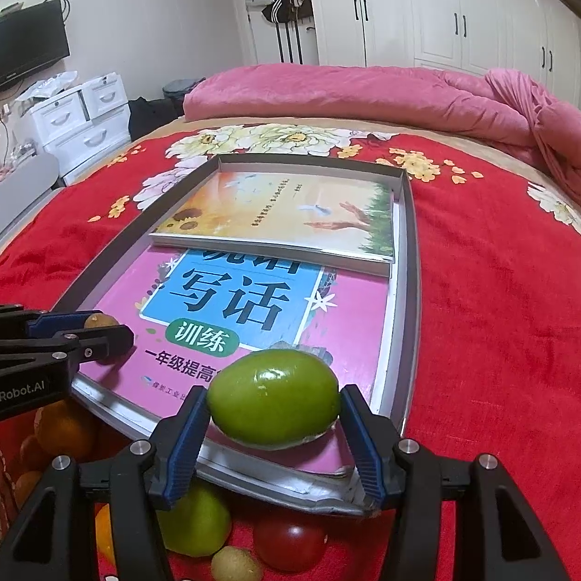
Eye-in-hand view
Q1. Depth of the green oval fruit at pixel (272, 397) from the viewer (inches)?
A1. 4.0 in

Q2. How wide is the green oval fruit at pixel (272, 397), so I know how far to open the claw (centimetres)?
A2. 5.2 cm

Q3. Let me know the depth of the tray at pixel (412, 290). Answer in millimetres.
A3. 147 mm

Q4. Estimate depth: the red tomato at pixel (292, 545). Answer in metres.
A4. 0.085 m

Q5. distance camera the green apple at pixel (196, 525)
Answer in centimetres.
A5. 8.7 cm

